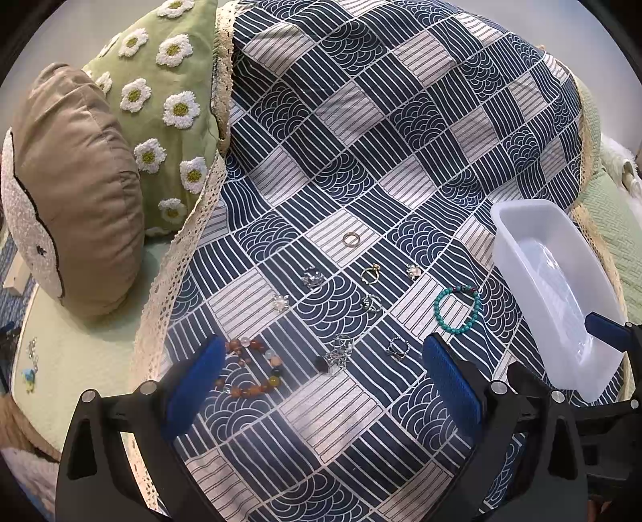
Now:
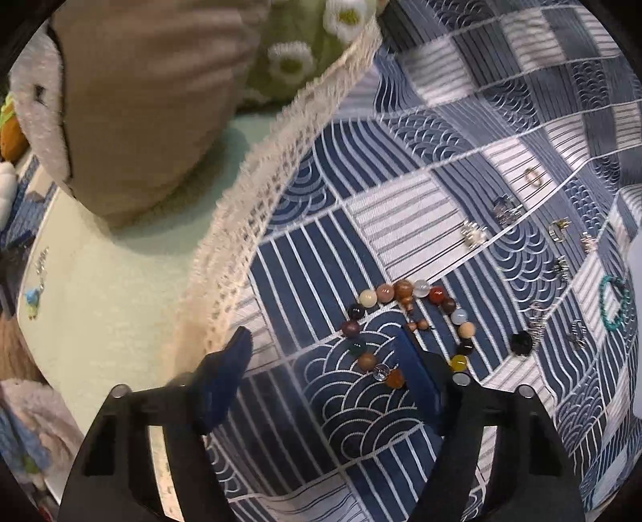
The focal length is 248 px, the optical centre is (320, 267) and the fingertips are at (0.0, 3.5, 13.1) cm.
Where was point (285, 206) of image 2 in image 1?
[178, 306]
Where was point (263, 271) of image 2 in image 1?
[171, 344]
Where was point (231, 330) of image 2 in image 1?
[158, 376]
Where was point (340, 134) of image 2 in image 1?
[205, 254]
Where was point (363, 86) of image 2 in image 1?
[215, 217]
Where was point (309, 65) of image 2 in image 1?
[181, 210]
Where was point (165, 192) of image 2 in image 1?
[117, 303]
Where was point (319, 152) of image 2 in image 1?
[193, 270]
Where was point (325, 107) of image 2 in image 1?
[190, 242]
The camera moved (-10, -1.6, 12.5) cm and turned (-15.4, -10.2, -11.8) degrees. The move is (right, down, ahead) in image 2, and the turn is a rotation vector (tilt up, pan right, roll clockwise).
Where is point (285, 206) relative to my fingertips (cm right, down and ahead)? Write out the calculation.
Same point in image 1: (178, 306)
Lens distortion: too large to triangulate
Estimated depth ≈ 16.6 cm
Right of the camera = (x − centre x) × depth / focal length = (285 − 320) × 16.6 / 248 = -2.3 cm
Down from the camera = (y − centre y) × depth / focal length = (206 − 267) × 16.6 / 248 = -4.1 cm
Offset = (right, down, depth) − fingertips = (-2.3, -4.1, 16.6) − (0.0, 3.5, 13.1) = (-2.3, -7.6, 3.5) cm
Between the fingers? no
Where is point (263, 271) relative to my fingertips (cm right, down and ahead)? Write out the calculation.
Same point in image 1: (171, 344)
Lens distortion: too large to triangulate
Estimated depth ≈ 15.1 cm
Right of the camera = (x − centre x) × depth / focal length = (263 − 320) × 15.1 / 248 = -3.5 cm
Down from the camera = (y − centre y) × depth / focal length = (271 − 267) × 15.1 / 248 = 0.2 cm
Offset = (right, down, depth) − fingertips = (-3.5, 0.2, 15.1) − (0.0, 3.5, 13.1) = (-3.5, -3.3, 2.0) cm
Between the fingers? no
